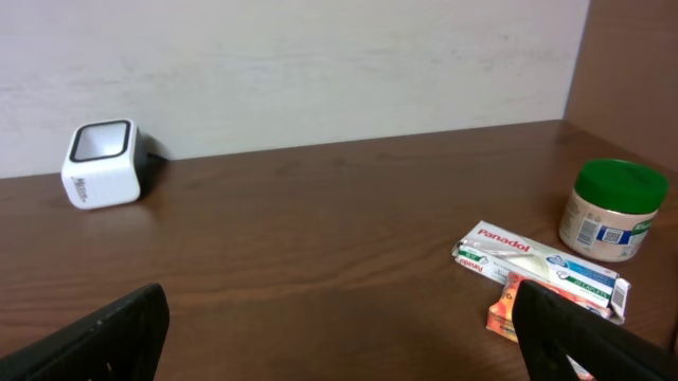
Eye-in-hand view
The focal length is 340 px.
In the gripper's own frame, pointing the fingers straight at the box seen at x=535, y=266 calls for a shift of 180 millimeters right and 121 millimeters down.
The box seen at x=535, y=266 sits 283 millimeters from the gripper's fingertips.
